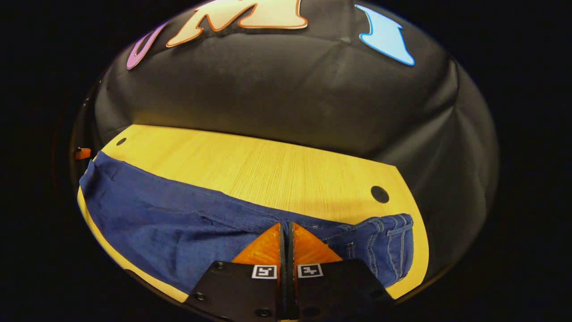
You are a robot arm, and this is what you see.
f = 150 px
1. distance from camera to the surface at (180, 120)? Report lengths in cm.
The surface at (180, 120) sits about 33 centimetres away.
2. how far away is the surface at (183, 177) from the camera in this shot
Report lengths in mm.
About 229 millimetres.
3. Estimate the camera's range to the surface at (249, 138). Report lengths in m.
About 0.37 metres from the camera.
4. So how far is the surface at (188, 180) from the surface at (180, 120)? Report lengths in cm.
25 centimetres
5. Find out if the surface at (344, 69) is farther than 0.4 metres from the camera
no
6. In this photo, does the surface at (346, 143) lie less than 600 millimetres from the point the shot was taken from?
yes
